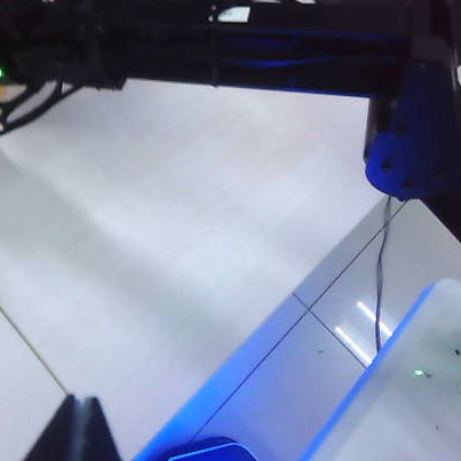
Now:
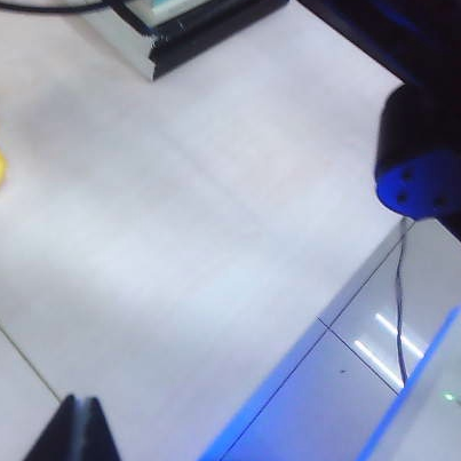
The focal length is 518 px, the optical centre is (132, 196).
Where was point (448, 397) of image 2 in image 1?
[418, 372]
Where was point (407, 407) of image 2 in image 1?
[374, 380]
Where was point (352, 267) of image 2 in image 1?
[329, 244]
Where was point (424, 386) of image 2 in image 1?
[392, 359]
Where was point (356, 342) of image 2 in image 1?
[337, 328]
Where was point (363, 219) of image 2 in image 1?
[342, 198]
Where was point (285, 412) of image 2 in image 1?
[262, 389]
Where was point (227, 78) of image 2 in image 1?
hidden
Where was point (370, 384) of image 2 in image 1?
[345, 365]
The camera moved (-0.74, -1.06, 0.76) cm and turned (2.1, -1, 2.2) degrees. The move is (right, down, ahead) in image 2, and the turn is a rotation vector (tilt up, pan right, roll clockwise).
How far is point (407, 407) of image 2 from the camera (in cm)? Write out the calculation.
Same point in image 1: (374, 380)
Lens distortion: small
Corrected for the turn = (374, 380) rotated by (-2.1, 1, -2.2) degrees = (396, 393)
Parallax in y = 393 - 407 = -14 px
Pixels from centre = 393 - 196 = 197 px
Depth = (focal length * move down - pixels from centre * move ahead) / parallax = (518 * (-1.06) - 197 * 0.76) / (-14) = (-549.08 - 149.72) / (-14) = -698.8 / (-14) = 49.9 cm
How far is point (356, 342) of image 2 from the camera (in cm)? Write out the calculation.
Same point in image 1: (337, 328)
Lens distortion: small
Corrected for the turn = (337, 328) rotated by (-2.1, 1, -2.2) degrees = (355, 341)
Parallax in x = 355 - 356 = -1 px, too small to triangulate
Depth ~ 141.2 cm
